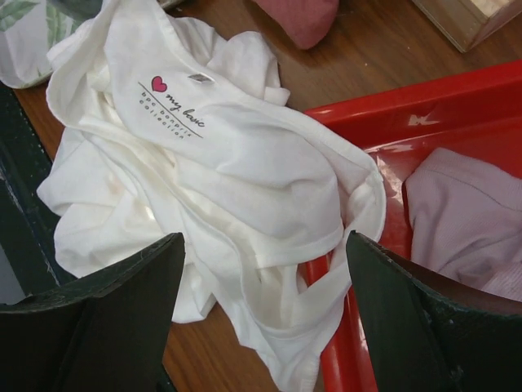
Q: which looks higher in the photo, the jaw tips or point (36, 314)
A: the jaw tips
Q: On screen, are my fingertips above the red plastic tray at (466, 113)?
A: no
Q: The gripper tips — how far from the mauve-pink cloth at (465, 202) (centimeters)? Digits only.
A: 16.9
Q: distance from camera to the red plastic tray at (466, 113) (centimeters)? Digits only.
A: 23.0
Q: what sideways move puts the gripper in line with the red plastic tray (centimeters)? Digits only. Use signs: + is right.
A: 14.5
